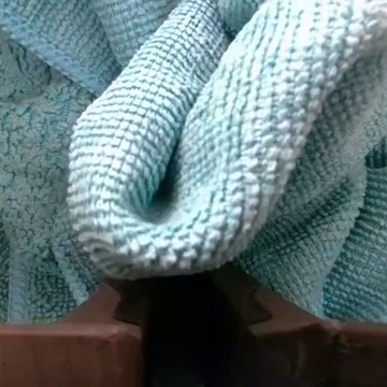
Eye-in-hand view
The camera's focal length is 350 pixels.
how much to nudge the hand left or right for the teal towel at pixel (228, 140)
right by 0.7 cm
